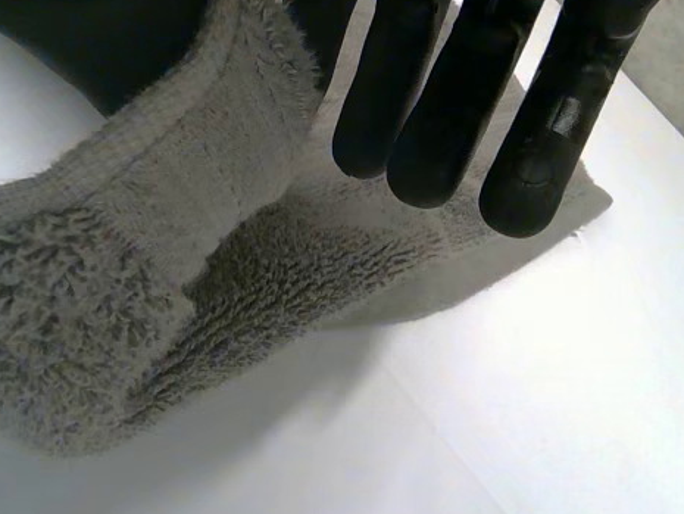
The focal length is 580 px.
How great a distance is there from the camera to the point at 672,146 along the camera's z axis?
0.567 meters

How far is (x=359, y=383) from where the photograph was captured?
0.636 ft

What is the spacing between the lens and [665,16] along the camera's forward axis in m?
0.568

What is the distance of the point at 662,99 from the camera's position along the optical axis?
60.1cm
